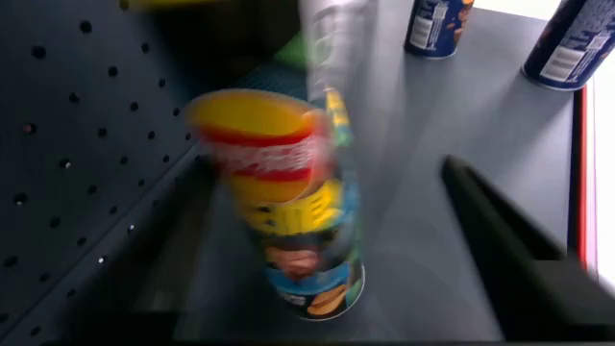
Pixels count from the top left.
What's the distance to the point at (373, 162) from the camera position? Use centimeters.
28.9

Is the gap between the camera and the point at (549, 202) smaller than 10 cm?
No

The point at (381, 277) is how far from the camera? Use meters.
0.221

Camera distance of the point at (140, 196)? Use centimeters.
21.8

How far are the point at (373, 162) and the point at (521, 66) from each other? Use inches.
9.5

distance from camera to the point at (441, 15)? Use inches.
13.7

